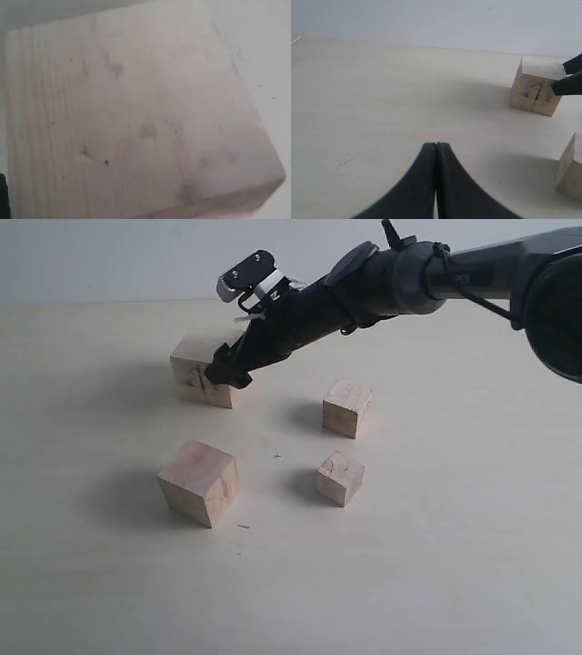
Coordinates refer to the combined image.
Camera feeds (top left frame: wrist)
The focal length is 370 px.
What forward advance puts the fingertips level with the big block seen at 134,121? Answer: 0.6cm
